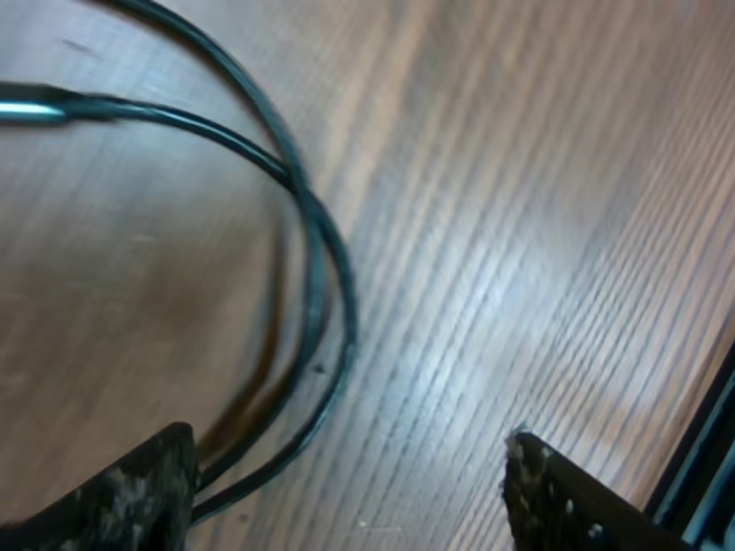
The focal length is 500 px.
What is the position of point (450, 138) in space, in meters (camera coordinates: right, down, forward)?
(0.028, -0.046, 0.168)

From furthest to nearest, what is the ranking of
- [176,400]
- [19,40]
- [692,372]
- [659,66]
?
[692,372]
[659,66]
[176,400]
[19,40]

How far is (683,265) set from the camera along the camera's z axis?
206mm

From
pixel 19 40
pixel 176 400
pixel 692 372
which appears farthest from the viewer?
pixel 692 372

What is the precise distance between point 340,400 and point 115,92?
0.12m

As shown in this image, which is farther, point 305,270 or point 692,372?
point 692,372

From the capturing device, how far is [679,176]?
0.20 meters

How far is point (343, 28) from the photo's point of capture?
0.15 m

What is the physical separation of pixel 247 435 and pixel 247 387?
0.02 m

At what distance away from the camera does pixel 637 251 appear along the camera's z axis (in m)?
0.20

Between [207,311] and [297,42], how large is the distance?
86 mm

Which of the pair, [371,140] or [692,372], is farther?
[692,372]

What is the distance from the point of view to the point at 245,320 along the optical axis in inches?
6.17

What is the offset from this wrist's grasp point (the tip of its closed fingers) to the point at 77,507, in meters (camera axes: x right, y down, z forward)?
(-0.033, -0.005, -0.034)

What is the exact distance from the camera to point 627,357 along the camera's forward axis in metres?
0.20

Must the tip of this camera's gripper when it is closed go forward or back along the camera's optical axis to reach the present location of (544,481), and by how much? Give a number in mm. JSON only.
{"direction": "back", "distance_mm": 18}

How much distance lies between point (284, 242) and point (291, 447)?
70 mm

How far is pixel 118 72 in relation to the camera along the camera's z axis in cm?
13.6

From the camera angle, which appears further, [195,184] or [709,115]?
[709,115]

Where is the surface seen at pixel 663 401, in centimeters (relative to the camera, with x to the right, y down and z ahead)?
(12.8, 5.5, 21.5)

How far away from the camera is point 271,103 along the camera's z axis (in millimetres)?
149

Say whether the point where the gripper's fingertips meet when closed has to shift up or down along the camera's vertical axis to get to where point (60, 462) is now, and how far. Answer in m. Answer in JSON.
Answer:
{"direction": "down", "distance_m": 0.023}

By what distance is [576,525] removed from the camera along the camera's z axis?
0.222 ft

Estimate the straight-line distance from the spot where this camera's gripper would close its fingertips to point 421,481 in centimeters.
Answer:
10.3

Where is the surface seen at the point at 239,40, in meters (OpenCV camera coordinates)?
(-0.037, -0.068, 0.143)

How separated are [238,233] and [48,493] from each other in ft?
0.32

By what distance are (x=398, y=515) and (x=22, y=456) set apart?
0.13m
